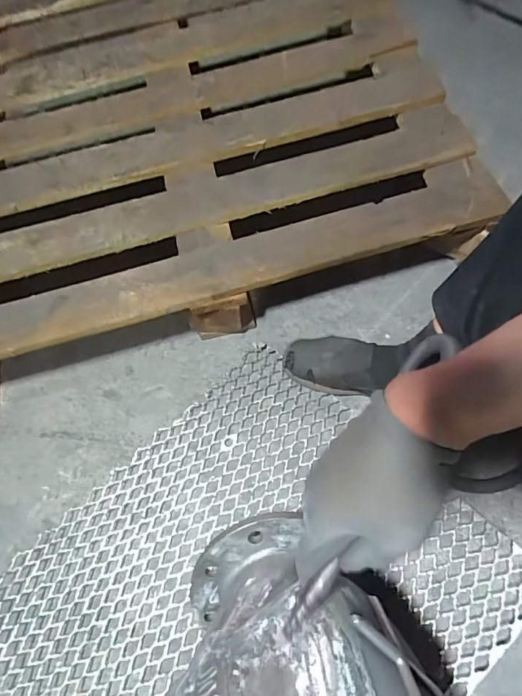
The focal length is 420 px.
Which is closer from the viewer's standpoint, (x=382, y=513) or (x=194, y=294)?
(x=382, y=513)

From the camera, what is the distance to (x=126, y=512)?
629 mm

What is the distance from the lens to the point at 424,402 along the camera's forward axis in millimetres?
255

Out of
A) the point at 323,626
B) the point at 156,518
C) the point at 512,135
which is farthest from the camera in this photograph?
the point at 512,135

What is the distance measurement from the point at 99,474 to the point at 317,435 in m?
0.36

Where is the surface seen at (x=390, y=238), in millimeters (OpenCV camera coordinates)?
(210, -172, 683)

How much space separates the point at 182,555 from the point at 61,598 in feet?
0.59

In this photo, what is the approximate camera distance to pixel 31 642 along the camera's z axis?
55.2 centimetres

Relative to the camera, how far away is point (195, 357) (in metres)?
0.75

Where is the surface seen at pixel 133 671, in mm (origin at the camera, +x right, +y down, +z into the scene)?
(-173, 443, 537)

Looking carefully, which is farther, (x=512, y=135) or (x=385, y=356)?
(x=512, y=135)

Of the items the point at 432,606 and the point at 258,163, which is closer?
the point at 432,606

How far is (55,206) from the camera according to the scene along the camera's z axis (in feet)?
2.53

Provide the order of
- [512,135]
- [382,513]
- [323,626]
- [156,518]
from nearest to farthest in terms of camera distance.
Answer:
[382,513]
[323,626]
[156,518]
[512,135]

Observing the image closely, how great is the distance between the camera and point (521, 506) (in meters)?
0.60

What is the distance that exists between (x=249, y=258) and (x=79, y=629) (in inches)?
23.47

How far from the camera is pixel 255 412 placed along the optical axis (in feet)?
2.27

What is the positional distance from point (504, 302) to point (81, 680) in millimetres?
722

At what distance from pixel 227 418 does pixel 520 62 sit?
1129 mm

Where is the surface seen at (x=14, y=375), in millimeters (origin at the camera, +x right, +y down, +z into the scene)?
(-439, 54, 753)

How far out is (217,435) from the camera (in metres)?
0.68

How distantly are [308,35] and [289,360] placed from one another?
87.3cm

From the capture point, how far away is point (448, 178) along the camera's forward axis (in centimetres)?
73.6
